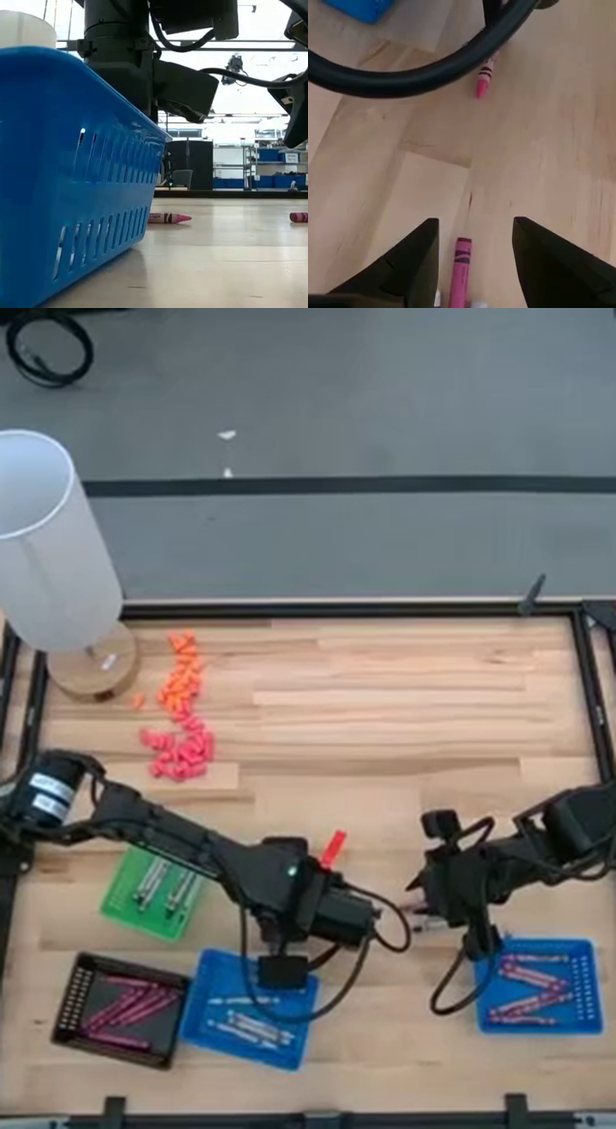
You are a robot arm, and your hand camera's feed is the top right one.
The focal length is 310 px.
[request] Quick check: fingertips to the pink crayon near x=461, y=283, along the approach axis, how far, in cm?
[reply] 3.6
